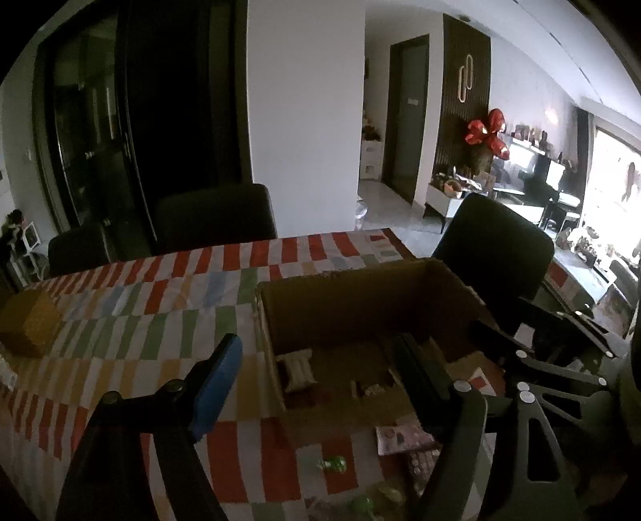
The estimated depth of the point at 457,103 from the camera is 170.5cm.
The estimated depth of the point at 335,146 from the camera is 121.2cm.
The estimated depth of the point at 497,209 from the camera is 60.2cm.
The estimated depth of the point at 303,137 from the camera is 114.5cm.
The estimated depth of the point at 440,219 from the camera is 241.2cm.
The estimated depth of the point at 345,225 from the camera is 153.7cm.
